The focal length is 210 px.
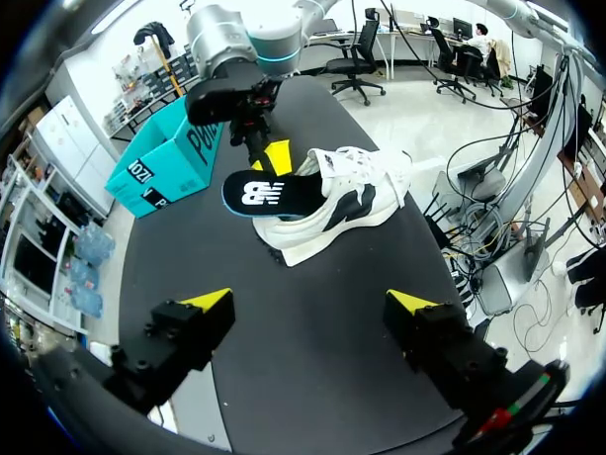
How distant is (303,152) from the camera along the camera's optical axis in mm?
457

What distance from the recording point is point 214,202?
0.434m

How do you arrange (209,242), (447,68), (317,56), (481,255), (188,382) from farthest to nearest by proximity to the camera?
(317,56) > (447,68) > (481,255) > (209,242) > (188,382)

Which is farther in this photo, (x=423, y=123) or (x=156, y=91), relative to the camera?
(x=156, y=91)

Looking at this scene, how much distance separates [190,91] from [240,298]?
0.998 feet

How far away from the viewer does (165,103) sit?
204.9 cm

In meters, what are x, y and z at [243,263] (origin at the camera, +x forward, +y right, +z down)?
(0.340, -0.100, 0.061)

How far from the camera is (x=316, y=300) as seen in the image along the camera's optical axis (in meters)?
0.286

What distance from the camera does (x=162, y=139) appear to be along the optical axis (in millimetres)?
646

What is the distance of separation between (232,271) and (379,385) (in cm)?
28.9

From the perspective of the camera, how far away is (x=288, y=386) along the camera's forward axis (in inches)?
8.92

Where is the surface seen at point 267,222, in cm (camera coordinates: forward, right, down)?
(27.0, -4.6, -0.7)

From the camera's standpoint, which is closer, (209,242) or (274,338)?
(274,338)

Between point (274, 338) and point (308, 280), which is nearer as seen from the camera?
point (274, 338)

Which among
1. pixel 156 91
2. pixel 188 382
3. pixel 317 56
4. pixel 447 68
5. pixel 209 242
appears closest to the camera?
pixel 188 382

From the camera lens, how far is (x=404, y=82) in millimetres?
2126

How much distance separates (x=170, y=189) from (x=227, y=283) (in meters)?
0.292

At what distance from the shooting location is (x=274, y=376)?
9.33 inches

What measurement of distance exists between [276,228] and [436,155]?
1642mm

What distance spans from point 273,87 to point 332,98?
0.491m

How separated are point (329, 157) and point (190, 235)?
328 mm

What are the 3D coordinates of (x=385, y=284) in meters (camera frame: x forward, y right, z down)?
(0.277, 0.118, 0.083)

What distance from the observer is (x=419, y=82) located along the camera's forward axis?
2100 mm
